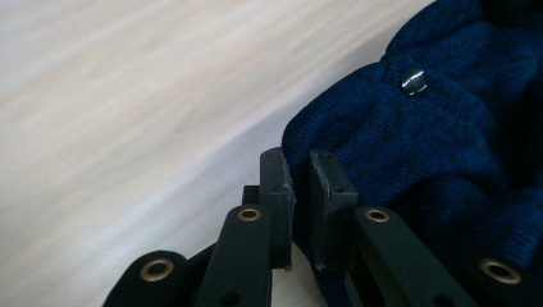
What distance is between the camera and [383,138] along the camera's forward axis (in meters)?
0.101

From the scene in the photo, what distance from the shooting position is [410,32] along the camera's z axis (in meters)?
0.119

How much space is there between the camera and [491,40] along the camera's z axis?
0.120m

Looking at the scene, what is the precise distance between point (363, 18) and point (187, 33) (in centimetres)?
13.8

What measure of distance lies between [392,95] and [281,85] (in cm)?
9.6

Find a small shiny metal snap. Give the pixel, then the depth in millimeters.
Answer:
(414, 83), 108 millimeters

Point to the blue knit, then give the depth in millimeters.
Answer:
(450, 146), 101 millimeters

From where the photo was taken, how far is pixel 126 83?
183mm

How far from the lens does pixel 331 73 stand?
198 millimetres

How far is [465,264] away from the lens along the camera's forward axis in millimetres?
55

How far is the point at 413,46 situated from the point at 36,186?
0.208 m

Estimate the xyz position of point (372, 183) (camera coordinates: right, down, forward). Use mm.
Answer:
(35, 10, 97)

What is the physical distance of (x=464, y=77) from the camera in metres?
0.120

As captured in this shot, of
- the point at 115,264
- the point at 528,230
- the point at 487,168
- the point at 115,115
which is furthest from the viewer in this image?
the point at 115,115

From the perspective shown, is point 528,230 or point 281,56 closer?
point 528,230

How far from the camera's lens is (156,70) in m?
0.189

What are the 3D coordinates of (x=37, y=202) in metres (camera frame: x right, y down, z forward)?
(-0.128, 0.027, 0.151)

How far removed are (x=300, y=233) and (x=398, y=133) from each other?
0.169 ft

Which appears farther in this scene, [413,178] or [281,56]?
[281,56]
